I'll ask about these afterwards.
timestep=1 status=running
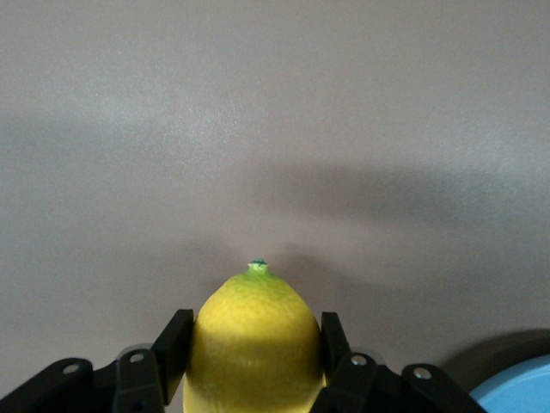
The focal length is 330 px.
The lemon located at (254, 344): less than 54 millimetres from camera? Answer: No
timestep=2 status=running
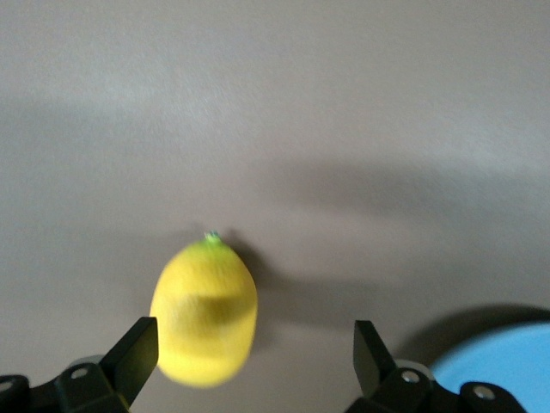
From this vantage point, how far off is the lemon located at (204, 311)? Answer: 175 millimetres
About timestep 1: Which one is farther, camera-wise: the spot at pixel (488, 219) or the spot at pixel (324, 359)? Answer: The spot at pixel (488, 219)
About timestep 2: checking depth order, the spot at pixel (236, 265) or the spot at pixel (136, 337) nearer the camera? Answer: The spot at pixel (136, 337)
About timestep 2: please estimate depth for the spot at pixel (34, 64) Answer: 209 millimetres
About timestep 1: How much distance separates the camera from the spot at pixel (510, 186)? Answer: 194 millimetres
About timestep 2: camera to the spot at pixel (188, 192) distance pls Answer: 220 millimetres
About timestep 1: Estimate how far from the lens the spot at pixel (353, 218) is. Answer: 201 millimetres
